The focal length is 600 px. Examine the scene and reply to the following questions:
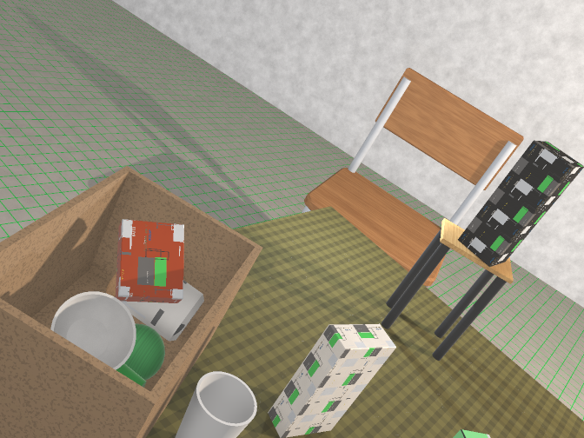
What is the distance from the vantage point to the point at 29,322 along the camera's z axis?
1.568 ft

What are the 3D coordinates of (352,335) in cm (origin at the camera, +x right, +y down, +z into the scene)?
(6.9, 13.4, 69.1)

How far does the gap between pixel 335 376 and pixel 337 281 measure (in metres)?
0.418

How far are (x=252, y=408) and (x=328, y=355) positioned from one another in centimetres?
11.1

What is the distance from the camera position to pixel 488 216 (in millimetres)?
953

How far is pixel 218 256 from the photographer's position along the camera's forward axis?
0.753m

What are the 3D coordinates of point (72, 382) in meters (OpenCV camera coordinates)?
(-0.181, 0.135, 0.488)

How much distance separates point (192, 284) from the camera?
0.779 metres

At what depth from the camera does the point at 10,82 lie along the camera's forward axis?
242.2 centimetres

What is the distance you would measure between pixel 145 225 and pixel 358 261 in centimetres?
61.9

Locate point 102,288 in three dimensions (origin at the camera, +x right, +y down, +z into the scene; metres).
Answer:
(-0.255, 0.094, 0.794)

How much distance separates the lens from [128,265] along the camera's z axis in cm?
64.8

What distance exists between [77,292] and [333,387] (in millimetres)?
348

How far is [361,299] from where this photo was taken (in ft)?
3.591

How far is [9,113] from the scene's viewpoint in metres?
2.229

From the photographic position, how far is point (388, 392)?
0.913m

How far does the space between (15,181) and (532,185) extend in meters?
1.617
